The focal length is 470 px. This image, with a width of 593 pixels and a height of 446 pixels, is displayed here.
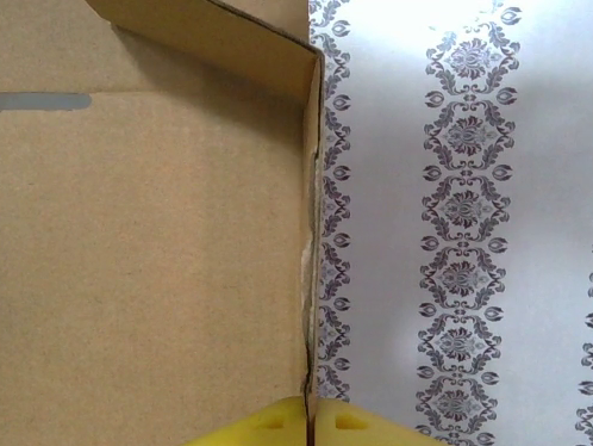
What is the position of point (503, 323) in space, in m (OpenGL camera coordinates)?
(0.177, -0.086, -0.393)

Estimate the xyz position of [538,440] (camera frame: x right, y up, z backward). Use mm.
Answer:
(214, -191, -396)

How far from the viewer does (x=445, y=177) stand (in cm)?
39.1

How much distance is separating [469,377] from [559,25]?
0.966 ft

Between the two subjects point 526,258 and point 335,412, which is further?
point 526,258

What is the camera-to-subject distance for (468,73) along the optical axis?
376 millimetres

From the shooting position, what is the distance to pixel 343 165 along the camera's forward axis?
412mm

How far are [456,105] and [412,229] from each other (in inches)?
4.23

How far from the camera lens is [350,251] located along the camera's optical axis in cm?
42.1

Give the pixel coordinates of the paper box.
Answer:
(117,253)

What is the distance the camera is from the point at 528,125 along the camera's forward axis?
1.211 feet

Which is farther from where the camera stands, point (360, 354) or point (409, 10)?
point (360, 354)

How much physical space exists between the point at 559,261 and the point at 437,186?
0.115 metres

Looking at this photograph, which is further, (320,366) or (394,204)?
(320,366)

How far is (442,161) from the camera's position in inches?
15.36

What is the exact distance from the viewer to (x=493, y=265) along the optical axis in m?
0.389

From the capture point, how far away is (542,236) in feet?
1.234

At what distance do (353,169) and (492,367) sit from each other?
0.695 feet
